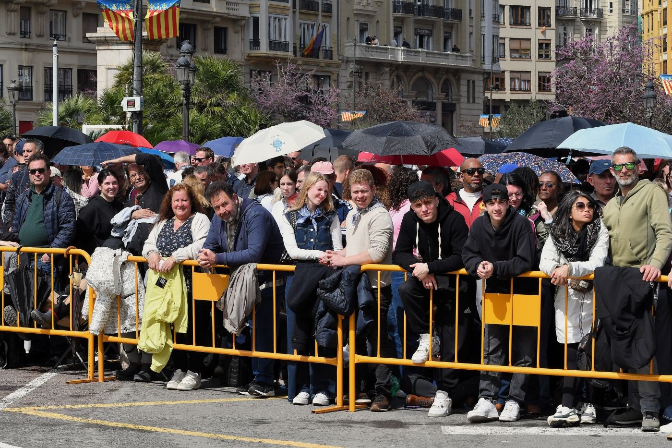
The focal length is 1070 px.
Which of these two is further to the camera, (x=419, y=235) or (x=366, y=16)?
(x=366, y=16)

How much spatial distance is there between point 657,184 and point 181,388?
424 cm

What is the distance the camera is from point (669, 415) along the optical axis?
7.66m

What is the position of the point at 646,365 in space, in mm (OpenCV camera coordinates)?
(2194, 1001, 7590)

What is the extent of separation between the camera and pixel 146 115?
109ft

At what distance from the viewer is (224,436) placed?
7.40 m

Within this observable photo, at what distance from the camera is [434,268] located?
26.3 feet

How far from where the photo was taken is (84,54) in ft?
184

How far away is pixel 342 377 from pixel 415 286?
0.98 m

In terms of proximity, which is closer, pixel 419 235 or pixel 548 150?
pixel 419 235

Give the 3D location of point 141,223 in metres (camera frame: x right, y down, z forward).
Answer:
(-1.75, 0.00, 9.65)

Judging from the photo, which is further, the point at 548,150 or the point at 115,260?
the point at 548,150

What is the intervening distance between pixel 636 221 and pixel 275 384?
3.44 meters

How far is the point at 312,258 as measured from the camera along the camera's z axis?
846 centimetres

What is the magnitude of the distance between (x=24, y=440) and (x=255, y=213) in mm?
2607

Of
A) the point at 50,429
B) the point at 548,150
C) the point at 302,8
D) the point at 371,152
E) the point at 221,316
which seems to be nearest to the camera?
the point at 50,429

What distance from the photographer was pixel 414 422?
7980 mm

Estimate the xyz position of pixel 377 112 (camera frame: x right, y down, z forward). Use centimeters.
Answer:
(239, -648, 6244)

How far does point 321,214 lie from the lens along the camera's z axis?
8594 mm

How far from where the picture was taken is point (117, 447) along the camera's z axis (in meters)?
7.05

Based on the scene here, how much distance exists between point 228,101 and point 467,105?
1628 inches

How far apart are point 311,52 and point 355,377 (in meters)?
56.8

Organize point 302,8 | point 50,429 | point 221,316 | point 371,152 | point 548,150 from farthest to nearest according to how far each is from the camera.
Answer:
1. point 302,8
2. point 548,150
3. point 371,152
4. point 221,316
5. point 50,429
